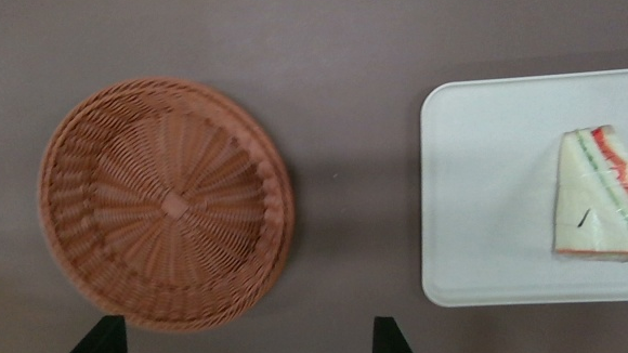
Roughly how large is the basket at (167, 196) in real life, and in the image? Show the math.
Real size ≈ 29.0 cm
Edge pixels: (39, 204), (292, 204)
Size in pixels = 292 - 39 = 253 px
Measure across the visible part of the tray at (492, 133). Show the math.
Real size ≈ 26.5 cm
Edge pixels: (524, 78), (526, 302)
Size in pixels = √((526 - 524)² + (302 - 78)²) = 224 px
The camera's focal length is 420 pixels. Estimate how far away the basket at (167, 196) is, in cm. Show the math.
Depth = focal length · real size / size in pixels = 420 · 29.0 / 253 = 48.1 cm
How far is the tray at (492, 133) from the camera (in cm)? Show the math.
Depth = focal length · real size / size in pixels = 420 · 26.5 / 224 = 49.7 cm
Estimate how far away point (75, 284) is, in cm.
49.5
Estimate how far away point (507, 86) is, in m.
0.455
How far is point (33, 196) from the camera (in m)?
0.538
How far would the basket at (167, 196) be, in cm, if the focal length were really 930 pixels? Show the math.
Depth = focal length · real size / size in pixels = 930 · 29.0 / 253 = 106.6 cm
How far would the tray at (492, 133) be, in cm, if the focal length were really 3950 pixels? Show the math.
Depth = focal length · real size / size in pixels = 3950 · 26.5 / 224 = 467.3 cm
